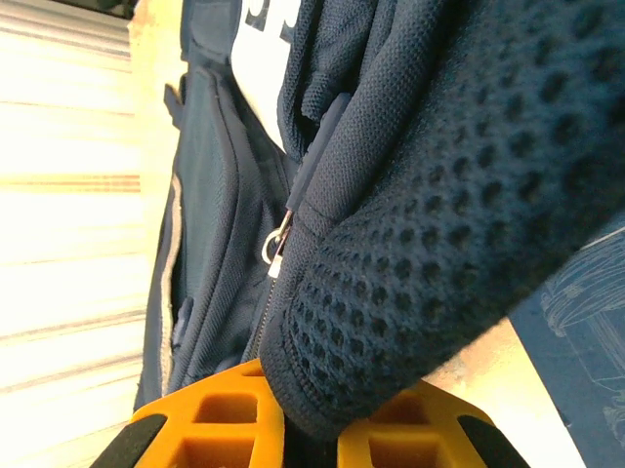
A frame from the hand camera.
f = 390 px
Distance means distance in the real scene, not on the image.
The estimated distance from the point at 550,313 to the point at 95,317 is 64 centimeters.
Measured from the camera, the point at 106,298 is 62 centimeters away.
The segment joining the point at 341,317 and the point at 106,298 has a length of 66 centimeters.
